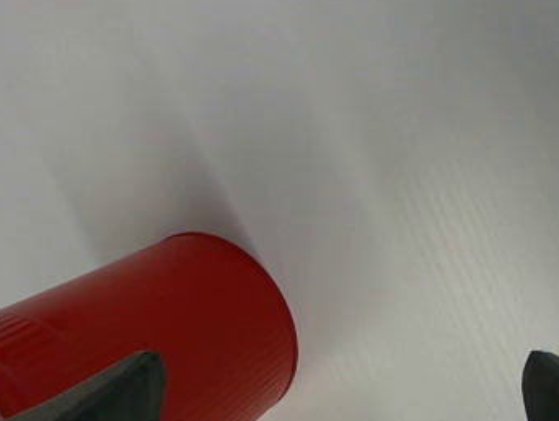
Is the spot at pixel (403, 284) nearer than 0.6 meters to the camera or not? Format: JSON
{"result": true}
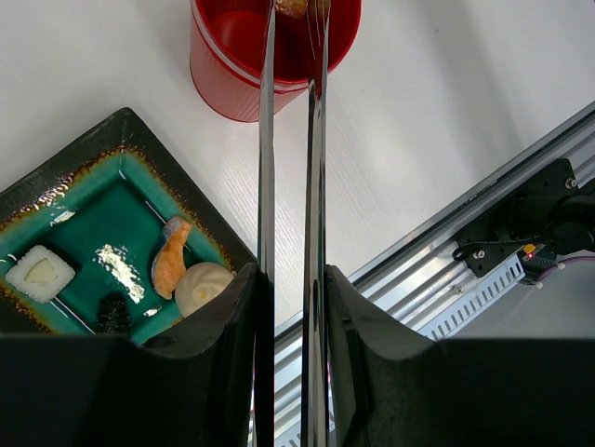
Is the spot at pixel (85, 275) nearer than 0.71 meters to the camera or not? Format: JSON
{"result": true}
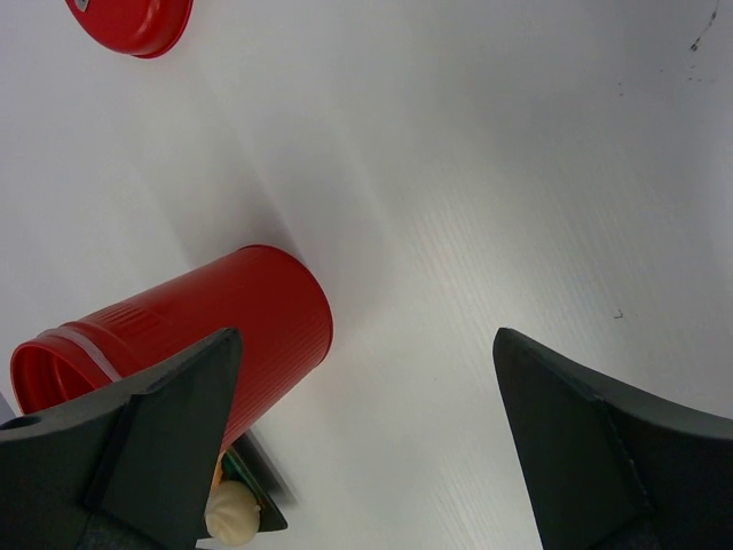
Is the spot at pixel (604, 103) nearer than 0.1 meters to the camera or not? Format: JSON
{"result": false}
